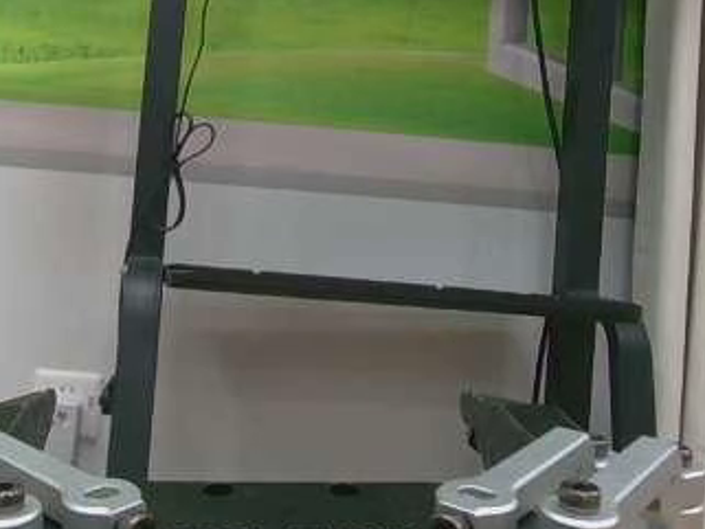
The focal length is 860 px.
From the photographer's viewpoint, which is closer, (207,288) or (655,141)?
(207,288)

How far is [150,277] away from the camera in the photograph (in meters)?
0.855

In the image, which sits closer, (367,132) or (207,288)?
(207,288)

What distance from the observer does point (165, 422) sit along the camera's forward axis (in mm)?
1097

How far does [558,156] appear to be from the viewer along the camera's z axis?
1133 millimetres

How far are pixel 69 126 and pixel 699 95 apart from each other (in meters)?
0.784

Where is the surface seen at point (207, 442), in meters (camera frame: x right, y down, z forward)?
(-0.190, 0.231, 1.113)

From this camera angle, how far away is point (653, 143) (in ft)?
3.722

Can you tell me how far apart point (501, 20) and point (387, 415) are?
0.549 m

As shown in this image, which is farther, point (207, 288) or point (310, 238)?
point (310, 238)

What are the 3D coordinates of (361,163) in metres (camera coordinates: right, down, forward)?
(0.008, -0.134, 1.141)

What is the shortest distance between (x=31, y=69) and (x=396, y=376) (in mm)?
624

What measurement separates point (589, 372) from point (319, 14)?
559mm

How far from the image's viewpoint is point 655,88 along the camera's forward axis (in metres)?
1.136

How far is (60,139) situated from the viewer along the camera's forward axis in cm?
106.0

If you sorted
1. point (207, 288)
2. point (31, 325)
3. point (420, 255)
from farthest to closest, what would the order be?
point (420, 255) → point (31, 325) → point (207, 288)

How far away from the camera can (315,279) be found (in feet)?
2.712

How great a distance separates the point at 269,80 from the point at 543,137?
37.7cm

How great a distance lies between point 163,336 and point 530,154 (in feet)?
1.786

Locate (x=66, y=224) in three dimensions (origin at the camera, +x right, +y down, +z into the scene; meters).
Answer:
(-0.368, -0.050, 1.067)

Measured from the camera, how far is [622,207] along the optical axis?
3.980 feet

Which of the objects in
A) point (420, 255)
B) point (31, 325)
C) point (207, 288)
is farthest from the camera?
point (420, 255)

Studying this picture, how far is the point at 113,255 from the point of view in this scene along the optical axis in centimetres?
107.9
